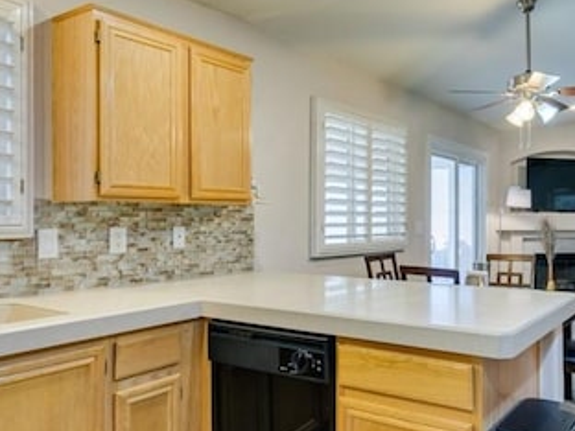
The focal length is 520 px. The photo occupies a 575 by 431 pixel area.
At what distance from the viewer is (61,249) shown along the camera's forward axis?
2520mm

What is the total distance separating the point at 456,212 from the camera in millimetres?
6094

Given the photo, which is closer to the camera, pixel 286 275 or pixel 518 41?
pixel 286 275

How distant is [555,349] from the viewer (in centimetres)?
198

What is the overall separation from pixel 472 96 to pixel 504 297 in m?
3.76

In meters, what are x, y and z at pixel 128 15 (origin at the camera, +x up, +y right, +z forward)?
(0.89, -0.67, 2.51)

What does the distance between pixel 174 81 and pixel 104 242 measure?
81 cm

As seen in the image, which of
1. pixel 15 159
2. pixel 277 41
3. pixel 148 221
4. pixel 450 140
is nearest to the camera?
pixel 15 159

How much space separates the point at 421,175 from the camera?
504 centimetres

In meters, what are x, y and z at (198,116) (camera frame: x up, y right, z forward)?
(0.47, -0.40, 2.64)

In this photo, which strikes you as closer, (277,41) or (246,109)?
(246,109)

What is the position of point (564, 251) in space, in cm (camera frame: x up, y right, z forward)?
(-49, 375, 648)

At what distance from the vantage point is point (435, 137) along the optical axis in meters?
5.30

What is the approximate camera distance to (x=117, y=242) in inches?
106

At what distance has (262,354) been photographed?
1.97m

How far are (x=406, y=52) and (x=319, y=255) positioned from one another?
5.48ft

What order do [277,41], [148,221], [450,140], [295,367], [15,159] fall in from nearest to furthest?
[295,367]
[15,159]
[148,221]
[277,41]
[450,140]

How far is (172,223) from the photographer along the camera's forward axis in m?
2.91

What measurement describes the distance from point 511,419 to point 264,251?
209 cm

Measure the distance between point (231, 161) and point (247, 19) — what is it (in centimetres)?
98

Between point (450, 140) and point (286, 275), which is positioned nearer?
point (286, 275)

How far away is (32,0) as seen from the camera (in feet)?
7.90

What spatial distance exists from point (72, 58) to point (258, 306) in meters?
1.29
